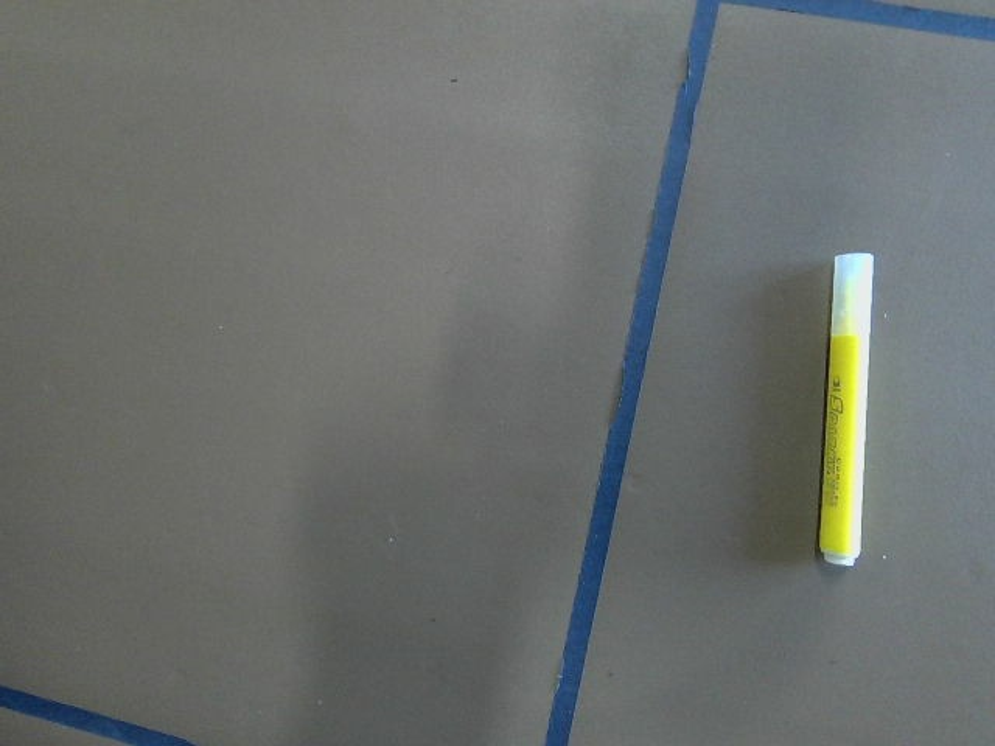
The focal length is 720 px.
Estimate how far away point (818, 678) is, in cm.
31.6
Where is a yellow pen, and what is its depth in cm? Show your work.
Position in the image: (855, 268)
Endpoints: (839, 565), (853, 254)
Size in pixels = sqrt((853 - 839)**2 + (565 - 254)**2) = 311 px
True size ~ 13.4 cm
Depth = focal length * true size / size in pixels = 720 * 13.4 / 311 = 31.0 cm
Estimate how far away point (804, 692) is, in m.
0.316
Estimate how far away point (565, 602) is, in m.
0.329
